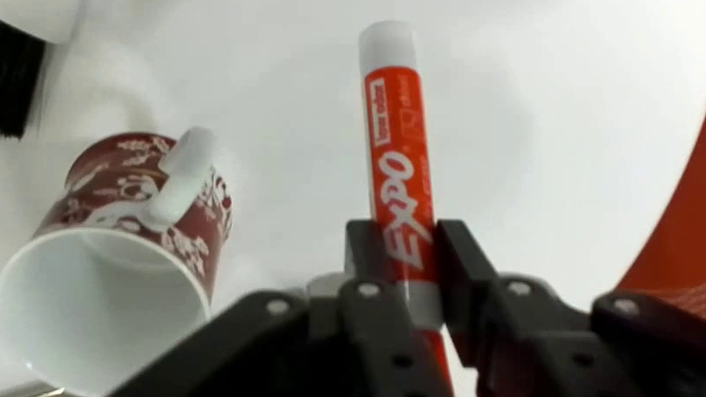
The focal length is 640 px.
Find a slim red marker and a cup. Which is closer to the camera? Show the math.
Slim red marker: at (397, 158), depth ≈ 17.5 cm
Cup: at (103, 292), depth ≈ 33.2 cm
Comparison: 17.5 < 33.2
Answer: slim red marker
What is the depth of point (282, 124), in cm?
32.0
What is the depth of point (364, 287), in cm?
12.8
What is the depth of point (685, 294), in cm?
72.5
